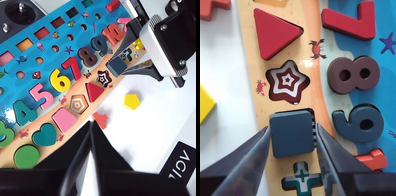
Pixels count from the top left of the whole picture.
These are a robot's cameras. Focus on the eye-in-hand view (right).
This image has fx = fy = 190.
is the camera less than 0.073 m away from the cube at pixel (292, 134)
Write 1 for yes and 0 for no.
0

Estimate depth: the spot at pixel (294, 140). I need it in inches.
Approximately 5.3 in.

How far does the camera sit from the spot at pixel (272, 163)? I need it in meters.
0.155 m, roughly.

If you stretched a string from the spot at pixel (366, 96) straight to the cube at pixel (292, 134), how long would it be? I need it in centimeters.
Estimated: 6.4 cm.

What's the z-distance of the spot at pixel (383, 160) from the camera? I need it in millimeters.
Close to 145 mm.

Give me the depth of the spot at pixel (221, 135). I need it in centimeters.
It's about 14.9 cm away.

